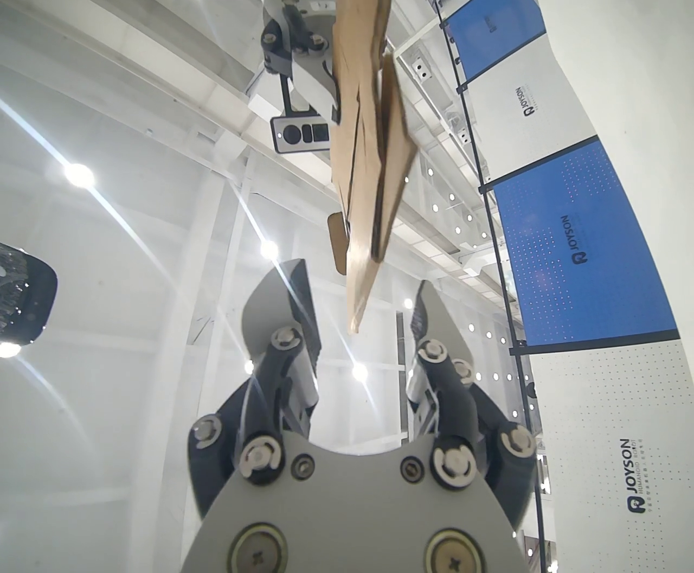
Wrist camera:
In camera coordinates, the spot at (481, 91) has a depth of 2.722 metres.
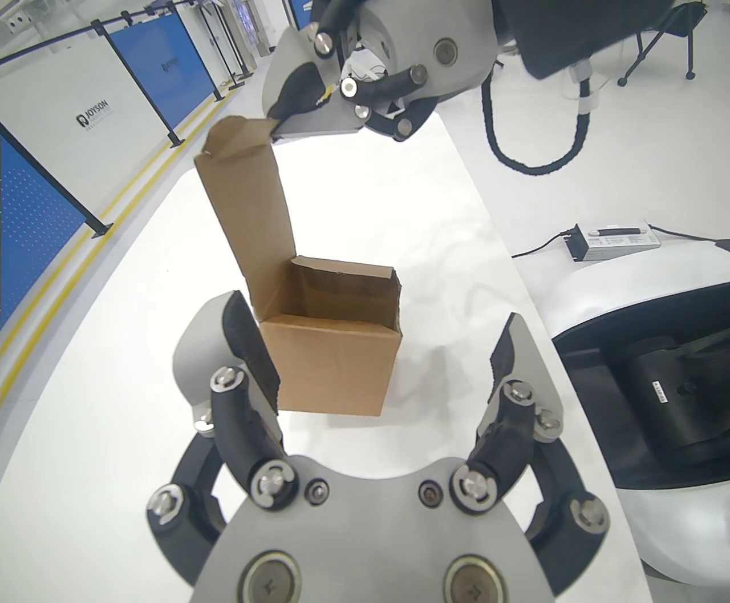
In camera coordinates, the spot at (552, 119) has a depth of 1.663 metres.
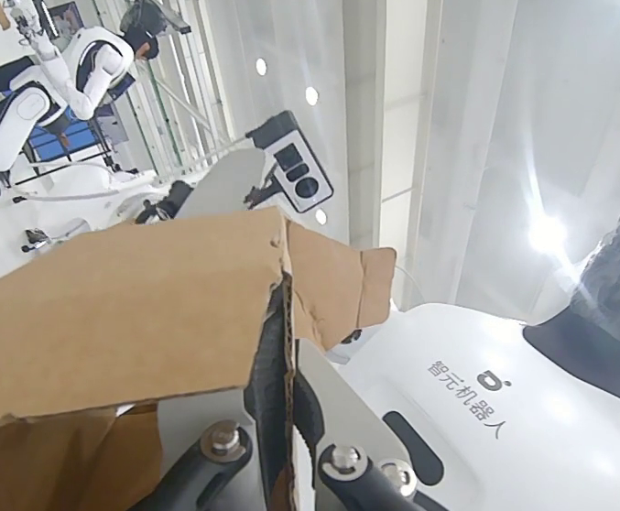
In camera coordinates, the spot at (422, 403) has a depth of 0.335 metres.
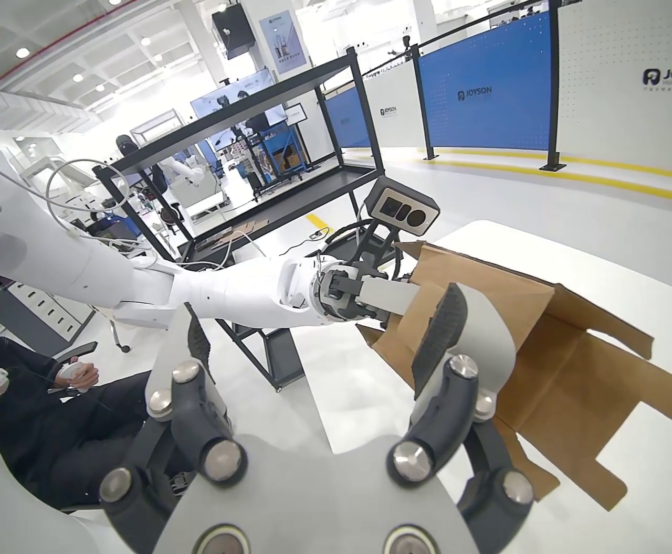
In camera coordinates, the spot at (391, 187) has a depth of 0.238 metres.
